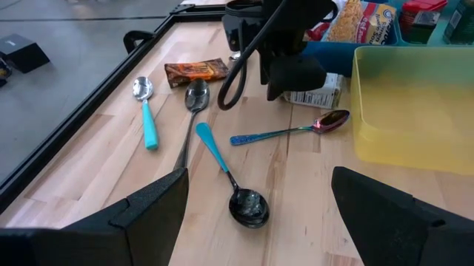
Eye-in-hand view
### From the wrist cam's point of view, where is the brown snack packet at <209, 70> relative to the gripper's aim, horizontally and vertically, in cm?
Left 7.0 cm and up 1.4 cm.

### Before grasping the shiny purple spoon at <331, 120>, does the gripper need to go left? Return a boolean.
False

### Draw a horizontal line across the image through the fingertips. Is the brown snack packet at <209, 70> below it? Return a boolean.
False.

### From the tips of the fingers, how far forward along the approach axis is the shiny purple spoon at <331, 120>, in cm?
Roughly 23.6 cm.

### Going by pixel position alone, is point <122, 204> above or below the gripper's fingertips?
Below.

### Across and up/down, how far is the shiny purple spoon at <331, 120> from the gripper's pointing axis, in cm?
Right 12.2 cm and down 4.3 cm.

